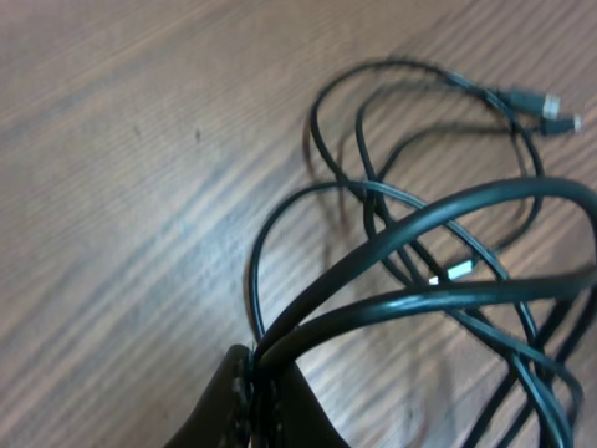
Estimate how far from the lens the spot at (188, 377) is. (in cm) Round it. 21cm
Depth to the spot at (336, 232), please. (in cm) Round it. 25cm
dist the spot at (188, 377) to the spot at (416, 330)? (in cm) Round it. 13cm
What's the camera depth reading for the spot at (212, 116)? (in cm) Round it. 25cm
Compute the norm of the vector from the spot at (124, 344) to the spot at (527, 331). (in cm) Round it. 23cm
